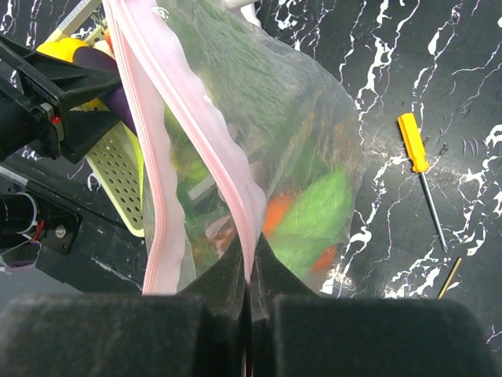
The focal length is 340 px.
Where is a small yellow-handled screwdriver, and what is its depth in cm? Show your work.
Position in the image: (405, 121)
Opposite edges: (404, 114), (447, 246)
Span in pixels = √((447 - 404)² + (246 - 114)²) = 139 px
Actual span ≈ 15.8 cm
Depth = focal length × actual span / span in pixels = 340 × 15.8 / 139 = 38.6 cm
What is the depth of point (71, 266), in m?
0.531
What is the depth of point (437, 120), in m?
0.389
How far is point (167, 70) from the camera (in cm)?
9.7
